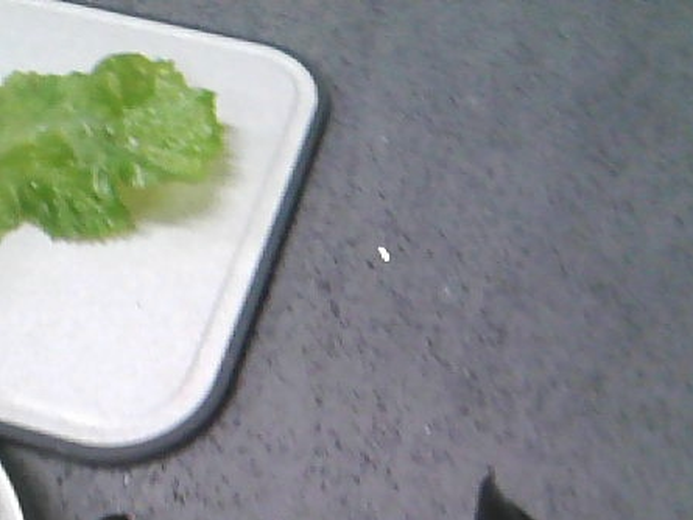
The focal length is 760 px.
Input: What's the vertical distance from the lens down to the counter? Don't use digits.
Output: Twenty-six centimetres
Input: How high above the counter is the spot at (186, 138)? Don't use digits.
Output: Three centimetres
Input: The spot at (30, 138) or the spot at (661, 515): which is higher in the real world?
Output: The spot at (30, 138)
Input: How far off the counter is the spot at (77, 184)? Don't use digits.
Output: Two centimetres
